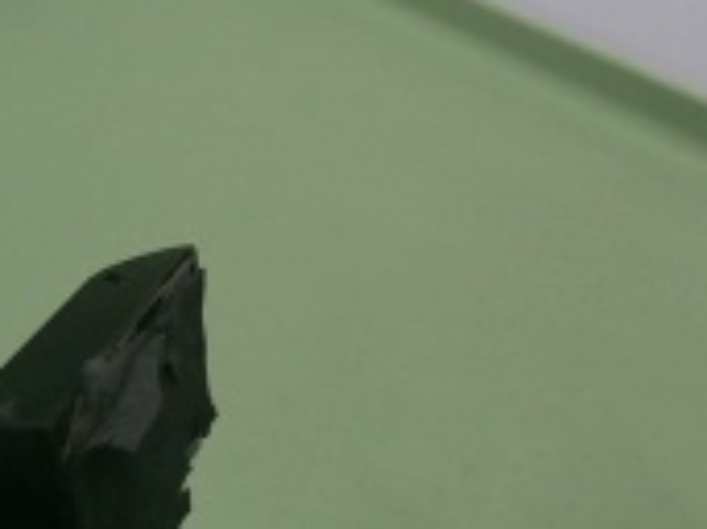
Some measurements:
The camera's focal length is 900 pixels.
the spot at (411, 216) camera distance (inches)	8.7
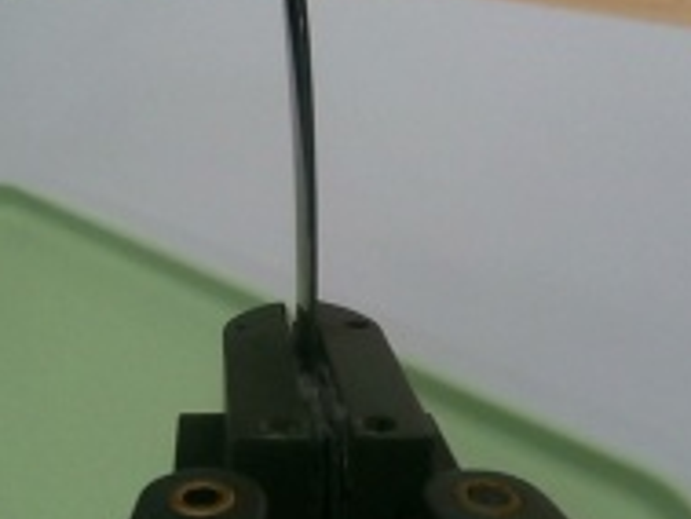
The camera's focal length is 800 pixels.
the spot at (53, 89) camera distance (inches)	18.6
